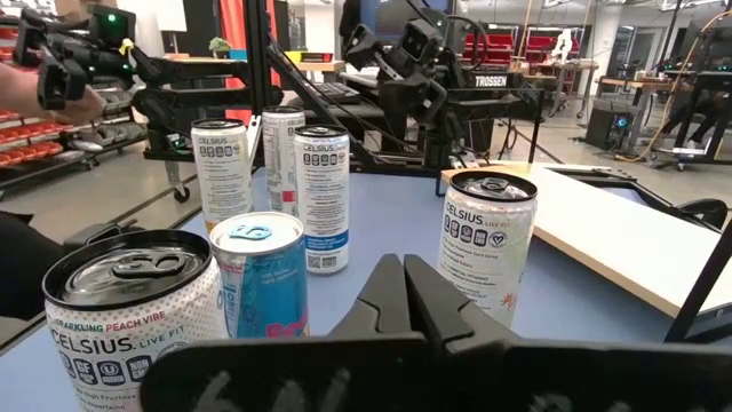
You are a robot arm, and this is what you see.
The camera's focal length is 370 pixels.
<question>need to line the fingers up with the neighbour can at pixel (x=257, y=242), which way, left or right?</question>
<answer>My answer: left.</answer>
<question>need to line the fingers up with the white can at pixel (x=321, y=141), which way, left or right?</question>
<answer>My answer: left.</answer>
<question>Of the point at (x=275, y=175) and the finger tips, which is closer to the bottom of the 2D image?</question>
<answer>The finger tips are closer to the bottom edge than the point at (x=275, y=175).</answer>
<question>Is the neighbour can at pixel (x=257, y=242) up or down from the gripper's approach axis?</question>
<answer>Move the gripper down.</answer>
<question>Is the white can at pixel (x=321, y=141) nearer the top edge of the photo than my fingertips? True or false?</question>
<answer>True.</answer>
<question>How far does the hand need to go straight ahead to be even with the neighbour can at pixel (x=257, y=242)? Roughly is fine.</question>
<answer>Approx. 0.09 m.</answer>
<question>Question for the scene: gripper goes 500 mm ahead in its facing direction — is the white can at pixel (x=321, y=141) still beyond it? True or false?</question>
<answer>false</answer>
